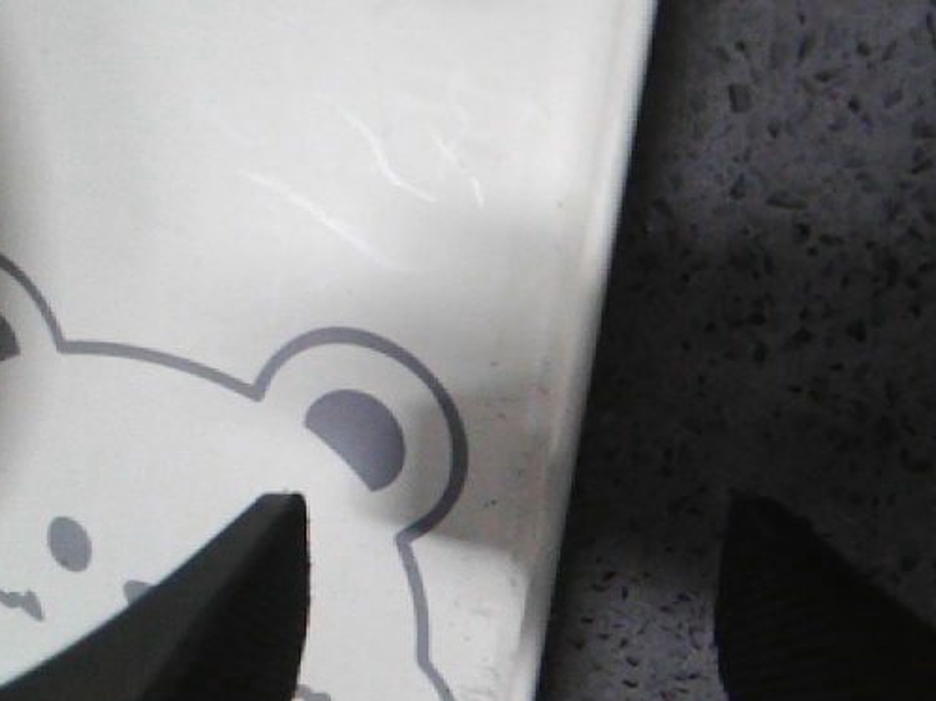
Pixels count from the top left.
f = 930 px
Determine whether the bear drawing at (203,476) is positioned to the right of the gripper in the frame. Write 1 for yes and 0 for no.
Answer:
0
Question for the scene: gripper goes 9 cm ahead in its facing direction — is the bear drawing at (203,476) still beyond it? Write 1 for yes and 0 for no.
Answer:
0
